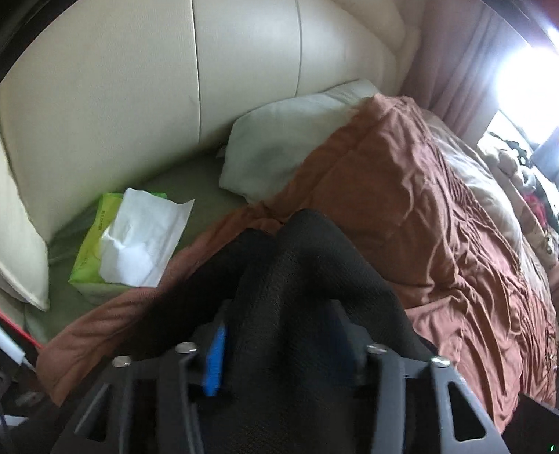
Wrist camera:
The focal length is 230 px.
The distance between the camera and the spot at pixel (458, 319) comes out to 29.9 centimeters.
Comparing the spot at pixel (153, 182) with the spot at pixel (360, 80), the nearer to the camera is the spot at pixel (153, 182).
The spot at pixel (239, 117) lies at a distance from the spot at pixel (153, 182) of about 15.8 centimeters.
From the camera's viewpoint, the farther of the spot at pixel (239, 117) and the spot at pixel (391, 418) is the spot at pixel (239, 117).
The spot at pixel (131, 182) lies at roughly 23.9 centimeters from the camera.
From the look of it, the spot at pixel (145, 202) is 20.9 centimeters from the camera.
